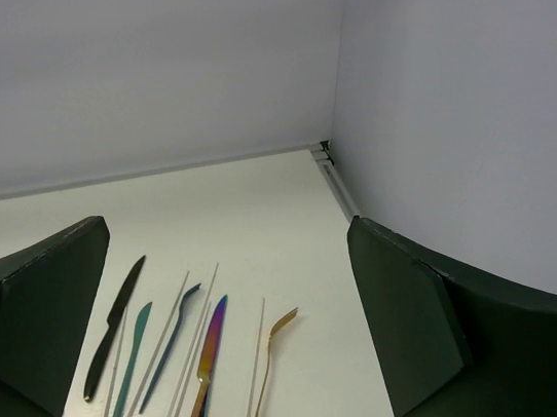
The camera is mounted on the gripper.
Question: how much further does the gripper need to advance to be level with the iridescent purple knife
In centimeters, please. A rough figure will do.
Answer: The iridescent purple knife lies ahead of the gripper tips, along the gripper axis, by 8 cm.

Question: Measured only along the gripper's pointing direction, how far away from the fingertips is the thin white stick at <142, 385> (centimeters)? A rough figure will do.
Answer: The forward distance from the fingertips along the gripper's pointing direction to the thin white stick at <142, 385> is 4 cm.

Question: How far is the iridescent purple knife displaced sideways from the gripper fingers (centimeters)? A rough figure will do.
Answer: In the left-right direction, the iridescent purple knife is displaced from the claw by 2 cm to the left.

Question: Right or left: which way to slide the gripper toward the thin white stick at <142, 385>?
Answer: With the gripper as reference, the thin white stick at <142, 385> sits to the left.

